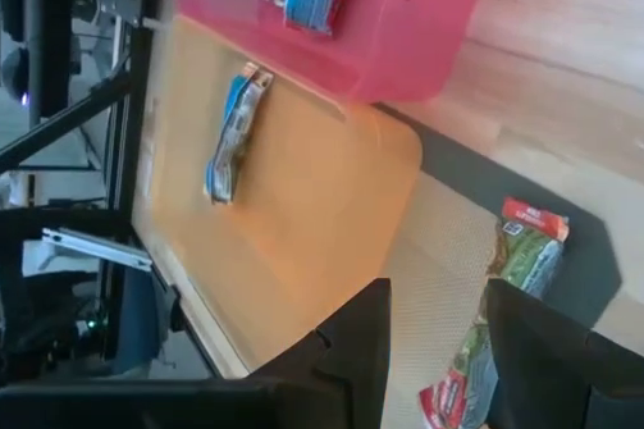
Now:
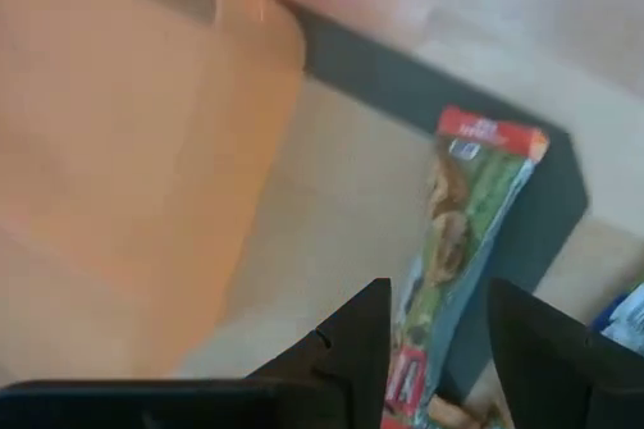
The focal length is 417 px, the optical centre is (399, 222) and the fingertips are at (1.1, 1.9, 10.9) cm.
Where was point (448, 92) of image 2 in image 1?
[515, 187]
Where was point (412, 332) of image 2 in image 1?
[457, 360]
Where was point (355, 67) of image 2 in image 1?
[452, 167]
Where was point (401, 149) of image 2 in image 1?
[480, 227]
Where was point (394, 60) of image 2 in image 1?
[480, 162]
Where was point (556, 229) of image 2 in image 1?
[594, 302]
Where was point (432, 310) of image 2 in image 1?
[471, 346]
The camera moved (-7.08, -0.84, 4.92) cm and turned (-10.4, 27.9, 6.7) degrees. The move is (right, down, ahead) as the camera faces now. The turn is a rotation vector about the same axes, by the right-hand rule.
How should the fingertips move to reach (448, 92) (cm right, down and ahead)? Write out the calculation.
Match in image 1: (515, 187)
Lens distortion: small
With the camera's turn undone = (515, 187) rotated by (10.4, -27.9, -6.7) degrees = (298, 107)
Disparity in x = 298 − 448 = -150 px
Pixels from centre = 298 − 399 = -101 px
Depth = (focal length × move right − pixels from centre × move ahead) / disparity = (417 × (-7.08) − (-101) × 4.92) / (-150) = (-2952.36 − (-496.92)) / (-150) = -2455.44 / (-150) = 16.4 cm
Right of the camera = (x − centre x) × depth / focal length = (448 − 399) × 16.4 / 417 = 1.9 cm
Down from the camera = (y − centre y) × depth / focal length = (92 − 222) × 16.4 / 417 = -5.1 cm
Offset = (right, down, depth) − fingertips = (1.9, -5.1, 16.4) − (1.1, 1.9, 10.9) = (0.8, -7.0, 5.5) cm
Would closing now pinch that exact spot? no
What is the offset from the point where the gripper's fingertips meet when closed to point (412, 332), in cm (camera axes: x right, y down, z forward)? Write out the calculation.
Match in image 1: (457, 360)
Lens distortion: small
With the camera's turn undone = (457, 360) rotated by (10.4, -27.9, -6.7) degrees = (261, 287)
Disparity in x = 261 − 412 = -151 px
Pixels from centre = 261 − 399 = -138 px
Depth = (focal length × move right − pixels from centre × move ahead) / disparity = (417 × (-7.08) − (-138) × 4.92) / (-151) = (-2952.36 − (-678.96)) / (-151) = -2273.4 / (-151) = 15.1 cm
Right of the camera = (x − centre x) × depth / focal length = (412 − 399) × 15.1 / 417 = 0.5 cm
Down from the camera = (y − centre y) × depth / focal length = (332 − 222) × 15.1 / 417 = 4.0 cm
Offset = (right, down, depth) − fingertips = (0.5, 4.0, 15.1) − (1.1, 1.9, 10.9) = (-0.6, 2.1, 4.2) cm
Would closing now pinch that exact spot? no
